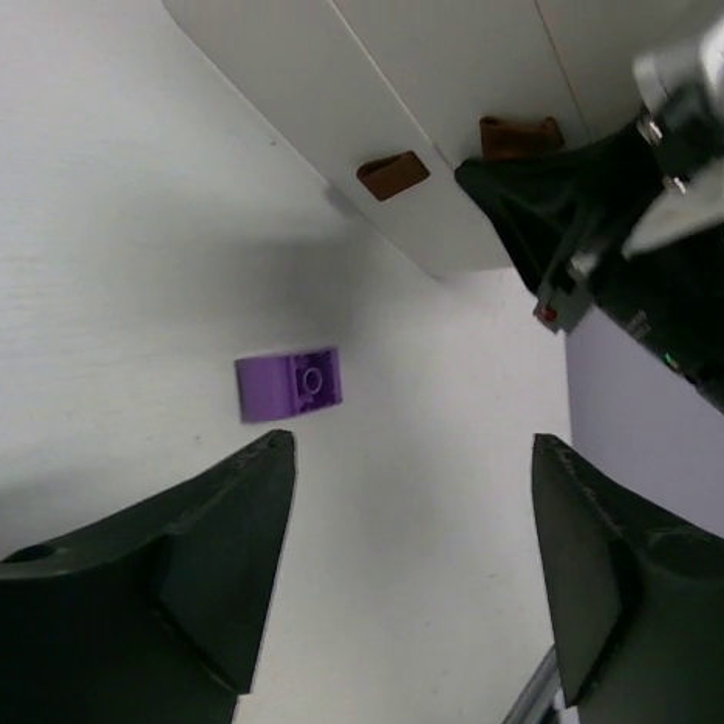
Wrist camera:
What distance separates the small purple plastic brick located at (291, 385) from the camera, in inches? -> 11.7
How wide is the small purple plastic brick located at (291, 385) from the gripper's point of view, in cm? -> 3.0
